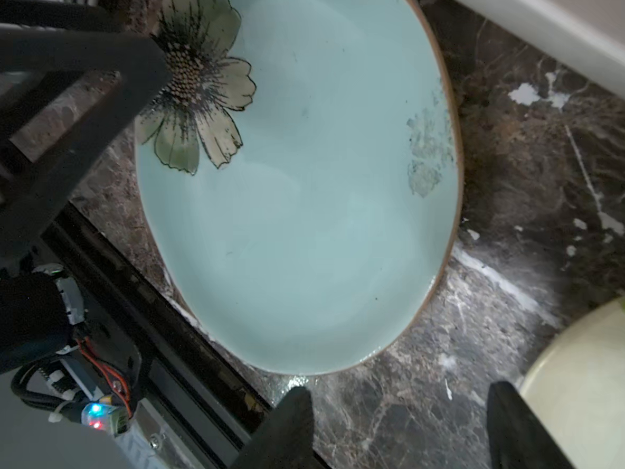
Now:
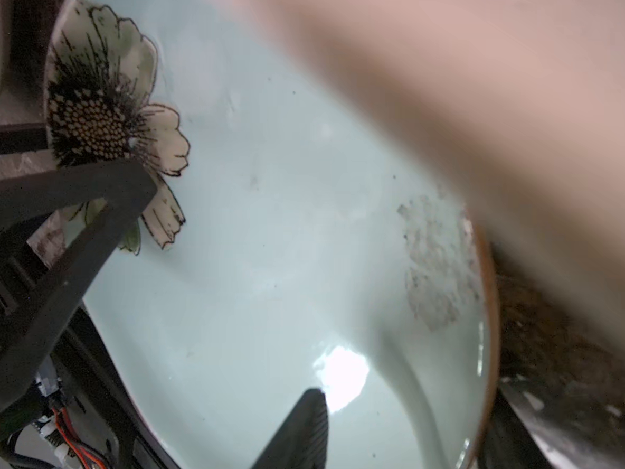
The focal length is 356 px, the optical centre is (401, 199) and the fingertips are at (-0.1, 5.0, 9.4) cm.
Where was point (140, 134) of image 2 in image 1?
[213, 80]
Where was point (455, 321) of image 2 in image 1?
[438, 182]
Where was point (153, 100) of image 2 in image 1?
[230, 54]
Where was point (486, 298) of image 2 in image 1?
[457, 159]
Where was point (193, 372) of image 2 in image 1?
[233, 270]
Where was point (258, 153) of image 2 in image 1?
[311, 95]
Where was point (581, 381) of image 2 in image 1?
[500, 213]
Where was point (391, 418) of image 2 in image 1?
[389, 269]
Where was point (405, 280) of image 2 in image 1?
[407, 169]
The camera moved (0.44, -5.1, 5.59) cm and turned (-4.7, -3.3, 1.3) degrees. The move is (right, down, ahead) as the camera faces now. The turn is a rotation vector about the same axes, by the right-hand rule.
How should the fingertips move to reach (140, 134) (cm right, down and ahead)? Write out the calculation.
In image 1: (213, 80)
Lens distortion: small
Corrected for the turn = (213, 80) rotated by (4.7, 3.3, -1.3) degrees = (230, 55)
Disparity in x = 230 − 140 = 90 px
Pixels from centre = 230 − 401 = -171 px
Depth = (focal length × move right − pixels from centre × move ahead) / disparity = (356 × 0.44 − (-171) × 5.59) / 90 = (156.64 − (-955.89)) / 90 = 1112.53 / 90 = 12.4 cm
Right of the camera ≈ -9.2 cm
Down from the camera ≈ -2.1 cm
Offset = (right, down, depth) − fingertips = (-9.2, -2.1, 12.4) − (-0.1, 5.0, 9.4) = (-9.1, -7.1, 3.0) cm
If I closed now, would that point be between the fingertips? no
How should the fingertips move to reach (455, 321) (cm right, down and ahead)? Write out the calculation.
In image 1: (438, 182)
Lens distortion: small
Corrected for the turn = (438, 182) rotated by (4.7, 3.3, -1.3) degrees = (459, 151)
Disparity in y = 151 − 321 = -170 px
Pixels from centre = 151 − 199 = -48 px
Depth = (focal length × move down − pixels from centre × move ahead) / disparity = (356 × (-5.1) − (-48) × 5.59) / (-170) = (-1815.6 − (-268.32)) / (-170) = -1547.28 / (-170) = 9.1 cm
Right of the camera ≈ 1.4 cm
Down from the camera ≈ 2.9 cm
Offset = (right, down, depth) − fingertips = (1.4, 2.9, 9.1) − (-0.1, 5.0, 9.4) = (1.5, -2.1, -0.3) cm
If I closed now, would that point be between the fingertips? no
